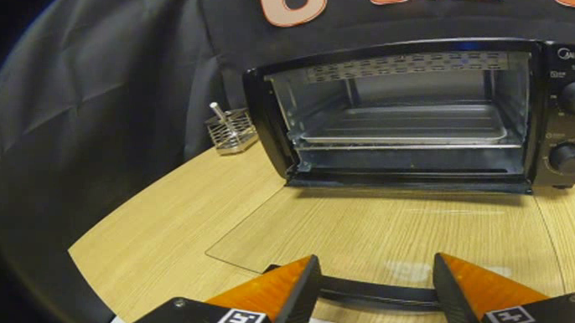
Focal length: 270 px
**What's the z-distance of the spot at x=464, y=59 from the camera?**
Its depth is about 192 mm.

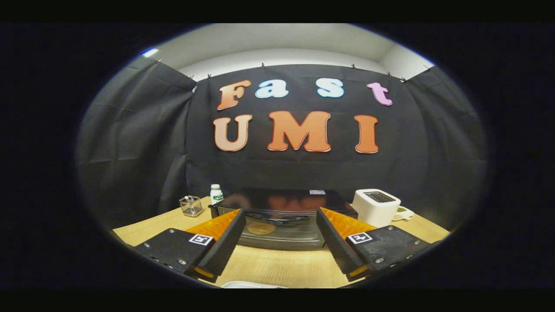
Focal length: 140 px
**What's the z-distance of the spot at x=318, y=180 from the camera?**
Its depth is about 775 mm.

